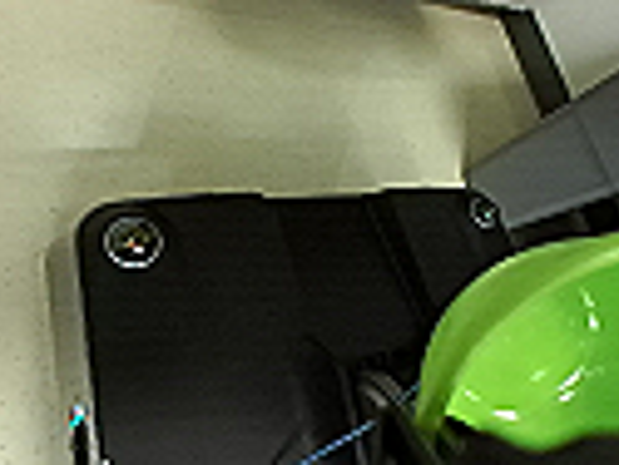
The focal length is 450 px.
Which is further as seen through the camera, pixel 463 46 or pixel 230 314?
pixel 463 46

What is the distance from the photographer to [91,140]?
0.792m

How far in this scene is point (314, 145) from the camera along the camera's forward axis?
3.318ft

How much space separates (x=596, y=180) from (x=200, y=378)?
842mm

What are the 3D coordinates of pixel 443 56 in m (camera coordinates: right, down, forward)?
(0.410, -0.540, 1.356)

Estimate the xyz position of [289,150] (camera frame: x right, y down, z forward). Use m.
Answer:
(-0.042, -0.177, 0.976)

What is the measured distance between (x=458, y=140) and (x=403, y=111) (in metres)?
0.187

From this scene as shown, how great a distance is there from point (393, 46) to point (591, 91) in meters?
0.569

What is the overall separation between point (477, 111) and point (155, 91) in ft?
3.029

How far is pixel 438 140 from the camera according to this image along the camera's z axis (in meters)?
1.204

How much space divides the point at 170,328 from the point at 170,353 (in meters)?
0.024

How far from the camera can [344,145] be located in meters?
1.050

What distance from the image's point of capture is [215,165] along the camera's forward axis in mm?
884

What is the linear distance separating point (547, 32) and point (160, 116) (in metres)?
1.359

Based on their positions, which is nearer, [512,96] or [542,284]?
[542,284]

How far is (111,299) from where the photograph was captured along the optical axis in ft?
1.462

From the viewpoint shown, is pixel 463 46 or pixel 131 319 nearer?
pixel 131 319

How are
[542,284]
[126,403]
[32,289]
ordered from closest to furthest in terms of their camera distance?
[542,284] < [126,403] < [32,289]

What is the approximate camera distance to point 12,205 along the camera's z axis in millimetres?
707

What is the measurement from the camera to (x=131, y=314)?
447mm

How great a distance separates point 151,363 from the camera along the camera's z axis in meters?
0.437

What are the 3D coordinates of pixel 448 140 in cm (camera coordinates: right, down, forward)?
(38.4, -25.4, 122.3)

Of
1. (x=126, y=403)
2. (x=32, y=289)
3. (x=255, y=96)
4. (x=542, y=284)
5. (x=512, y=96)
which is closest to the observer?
(x=542, y=284)
